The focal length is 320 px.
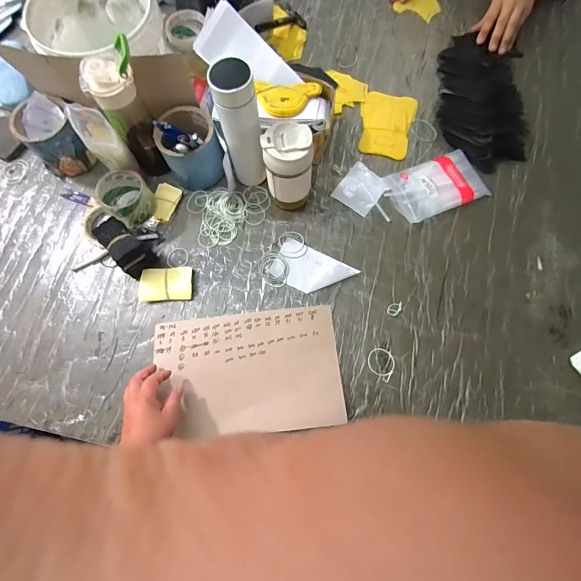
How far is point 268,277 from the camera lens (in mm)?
599

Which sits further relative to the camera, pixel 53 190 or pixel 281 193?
pixel 53 190

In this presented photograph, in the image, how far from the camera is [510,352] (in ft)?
1.796

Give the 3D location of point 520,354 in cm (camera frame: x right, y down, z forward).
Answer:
(39.1, 10.9, 54.4)

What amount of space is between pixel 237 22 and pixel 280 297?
1.610 ft

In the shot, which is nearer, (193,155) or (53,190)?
(193,155)

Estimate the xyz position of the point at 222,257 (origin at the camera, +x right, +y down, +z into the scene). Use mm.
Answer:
(-129, -63, 614)

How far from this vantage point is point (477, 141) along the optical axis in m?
0.622

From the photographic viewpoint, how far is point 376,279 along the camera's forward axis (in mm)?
594

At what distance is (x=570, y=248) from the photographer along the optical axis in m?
0.592

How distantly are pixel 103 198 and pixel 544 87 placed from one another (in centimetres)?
93.0

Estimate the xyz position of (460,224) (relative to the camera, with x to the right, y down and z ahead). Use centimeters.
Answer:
(32.8, -12.7, 61.6)

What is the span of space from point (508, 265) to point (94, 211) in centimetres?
79.2

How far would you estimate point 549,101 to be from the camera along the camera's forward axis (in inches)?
26.62

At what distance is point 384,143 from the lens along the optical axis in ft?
2.184

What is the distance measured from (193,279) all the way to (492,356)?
1.789 feet

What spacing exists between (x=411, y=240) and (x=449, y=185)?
12.9 centimetres

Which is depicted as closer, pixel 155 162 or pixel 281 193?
pixel 281 193

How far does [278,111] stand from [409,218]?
31.2cm

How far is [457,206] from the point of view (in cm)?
61.8

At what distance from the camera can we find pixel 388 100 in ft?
2.255
